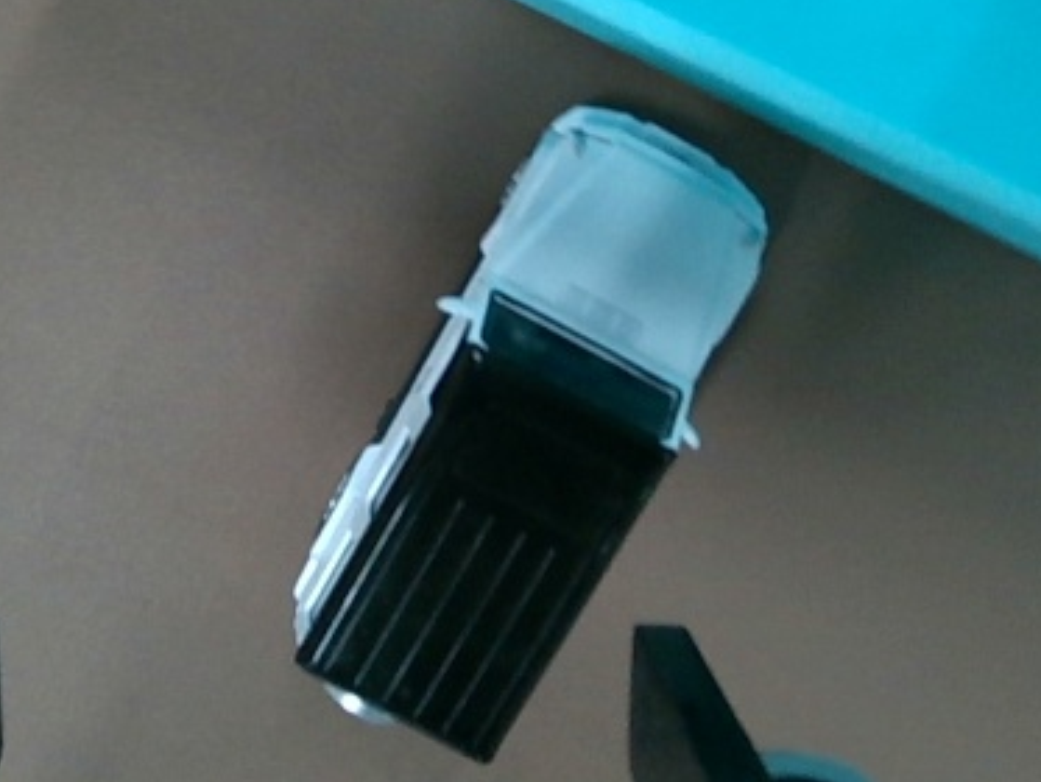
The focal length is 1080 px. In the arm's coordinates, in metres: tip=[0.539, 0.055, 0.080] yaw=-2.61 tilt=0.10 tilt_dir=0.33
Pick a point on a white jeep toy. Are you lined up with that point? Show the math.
White jeep toy: at (542, 442)
Going straight down, the gripper lands at: (355, 549)
Error right in the picture ≈ 0.035 m
Error up in the picture ≈ 0.021 m
Picture right, in the arm's axes = (cos(yaw), sin(yaw)) = (cos(-2.61), sin(-2.61)) = (-0.862, -0.507)
Picture up, in the arm's axes = (-sin(yaw), cos(yaw)) = (0.507, -0.862)
Move = error right × picture right + error up × picture up = 0.035 × (-0.862, -0.507) + 0.021 × (0.507, -0.862) = (-0.020, -0.036) m
New position = tip + move = (0.539, 0.055) + (-0.020, -0.036) = (0.519, 0.019) m
Length of the move = √((-0.020)² + (-0.036)²) = 0.041 m
Lined up (within 0.02 m)? 0.041 ≥ 0.02, so no
